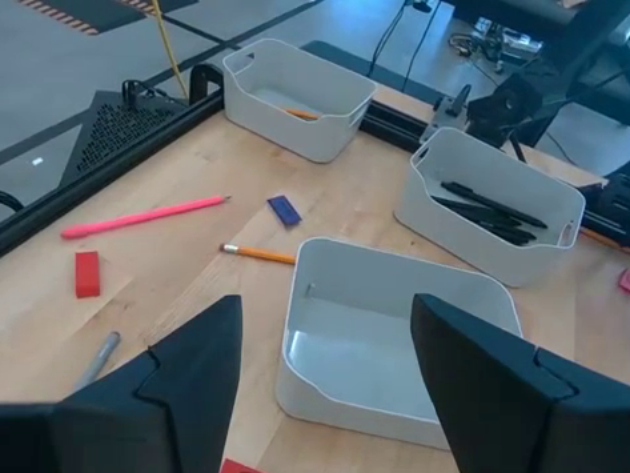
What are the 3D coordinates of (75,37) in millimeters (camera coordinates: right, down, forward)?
(-1410, -1166, 2443)

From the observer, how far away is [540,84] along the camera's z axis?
0.559m

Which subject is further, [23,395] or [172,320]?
[172,320]

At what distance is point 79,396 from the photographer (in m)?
0.058

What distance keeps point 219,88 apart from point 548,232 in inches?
19.49

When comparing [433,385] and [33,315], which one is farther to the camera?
[33,315]

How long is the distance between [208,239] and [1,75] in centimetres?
227.4

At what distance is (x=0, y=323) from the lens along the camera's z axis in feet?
1.133

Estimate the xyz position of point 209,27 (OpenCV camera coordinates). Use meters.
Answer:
(-0.728, -1.439, 2.930)

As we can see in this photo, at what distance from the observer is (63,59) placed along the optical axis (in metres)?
2.255

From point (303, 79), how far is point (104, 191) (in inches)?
13.93

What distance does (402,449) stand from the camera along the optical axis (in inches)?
13.99

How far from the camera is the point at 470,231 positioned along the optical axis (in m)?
0.497

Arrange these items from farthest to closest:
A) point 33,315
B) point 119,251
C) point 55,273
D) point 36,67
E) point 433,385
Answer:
point 36,67 > point 119,251 > point 55,273 > point 33,315 > point 433,385

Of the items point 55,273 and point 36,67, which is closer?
point 55,273

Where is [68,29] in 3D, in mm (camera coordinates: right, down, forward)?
(-1475, -1235, 2484)

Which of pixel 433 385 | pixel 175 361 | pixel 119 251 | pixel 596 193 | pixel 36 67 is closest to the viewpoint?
pixel 175 361

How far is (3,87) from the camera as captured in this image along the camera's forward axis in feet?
6.454

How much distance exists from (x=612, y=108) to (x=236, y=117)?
796mm

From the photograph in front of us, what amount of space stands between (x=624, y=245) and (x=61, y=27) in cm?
298.5

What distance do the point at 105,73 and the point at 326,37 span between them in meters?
1.646

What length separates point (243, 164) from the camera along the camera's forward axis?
1.855 ft

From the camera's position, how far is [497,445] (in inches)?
2.85
